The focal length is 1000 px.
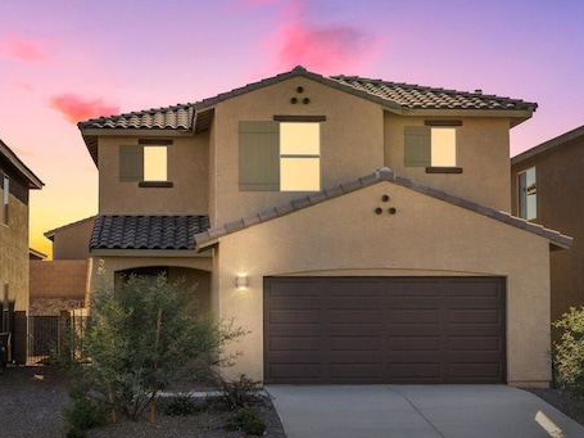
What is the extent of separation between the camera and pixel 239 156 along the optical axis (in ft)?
72.3

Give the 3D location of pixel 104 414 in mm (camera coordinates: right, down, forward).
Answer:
(-2706, 2819, 14599)

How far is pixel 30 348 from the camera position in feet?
99.6

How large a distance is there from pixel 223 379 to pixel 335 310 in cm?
272

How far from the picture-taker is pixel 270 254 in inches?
759

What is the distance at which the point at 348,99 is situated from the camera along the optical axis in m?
22.2

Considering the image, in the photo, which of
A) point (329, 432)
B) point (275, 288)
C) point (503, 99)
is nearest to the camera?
point (329, 432)

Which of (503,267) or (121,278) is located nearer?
(503,267)

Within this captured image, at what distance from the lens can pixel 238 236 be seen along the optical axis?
759 inches

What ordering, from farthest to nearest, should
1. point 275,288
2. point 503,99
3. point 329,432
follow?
1. point 503,99
2. point 275,288
3. point 329,432

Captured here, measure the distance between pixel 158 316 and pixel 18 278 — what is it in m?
16.3

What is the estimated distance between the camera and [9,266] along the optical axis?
92.7 ft

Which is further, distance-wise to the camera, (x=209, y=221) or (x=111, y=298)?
(x=209, y=221)

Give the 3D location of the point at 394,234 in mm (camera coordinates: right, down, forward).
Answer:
(2001, 300, 19370)

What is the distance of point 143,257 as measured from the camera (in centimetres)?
2321

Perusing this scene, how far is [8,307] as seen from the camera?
2805cm

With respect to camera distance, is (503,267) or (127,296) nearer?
(127,296)

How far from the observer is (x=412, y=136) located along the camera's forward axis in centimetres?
2310

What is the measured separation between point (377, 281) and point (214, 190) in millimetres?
4650

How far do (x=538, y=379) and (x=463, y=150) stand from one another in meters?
6.19

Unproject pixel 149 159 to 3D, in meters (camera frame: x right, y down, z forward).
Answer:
(-3.49, -1.45, 24.55)

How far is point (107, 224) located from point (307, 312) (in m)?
6.62

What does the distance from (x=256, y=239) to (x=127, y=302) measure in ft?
15.4
